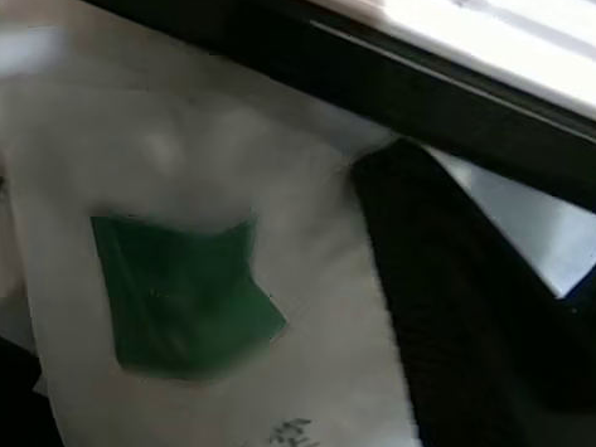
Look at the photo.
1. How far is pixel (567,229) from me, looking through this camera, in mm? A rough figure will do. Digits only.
147
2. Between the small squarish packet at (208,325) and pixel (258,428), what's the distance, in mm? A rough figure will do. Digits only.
22
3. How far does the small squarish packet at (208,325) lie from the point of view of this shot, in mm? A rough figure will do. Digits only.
133
